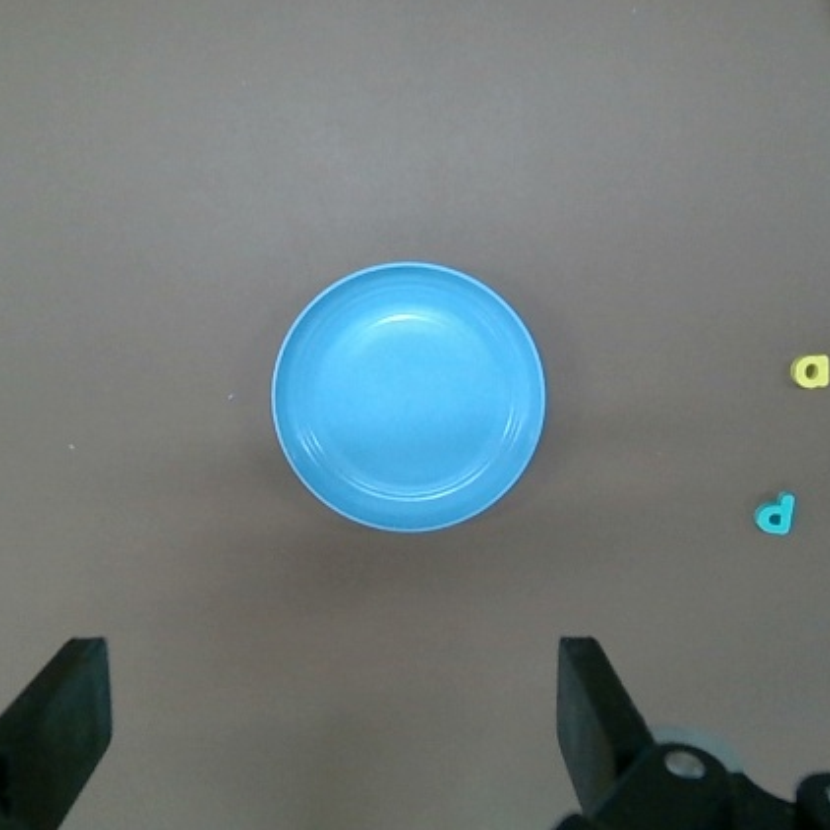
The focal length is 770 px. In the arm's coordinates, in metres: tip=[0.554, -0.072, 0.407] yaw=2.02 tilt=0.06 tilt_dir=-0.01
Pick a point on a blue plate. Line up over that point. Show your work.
Blue plate: at (406, 376)
Spot straight below the gripper: (385, 371)
Error right in the picture: about 0.015 m
Error up in the picture: about -0.004 m
Picture right, in the arm's axes = (cos(yaw), sin(yaw)) = (cos(2.02), sin(2.02)) = (-0.434, 0.901)
Picture up, in the arm's axes = (-sin(yaw), cos(yaw)) = (-0.901, -0.434)
Move = error right * picture right + error up * picture up = 0.015 * (-0.434, 0.901) + (-0.004) * (-0.901, -0.434) = (-0.003, 0.015) m
Goal = tip + move = (0.554, -0.072) + (-0.003, 0.015) = (0.551, -0.057) m
Length of the move = sqrt((-0.003)^2 + 0.015^2) = 0.015 m
Already lined up (within 0.02 m)? 0.015 < 0.02, so yes
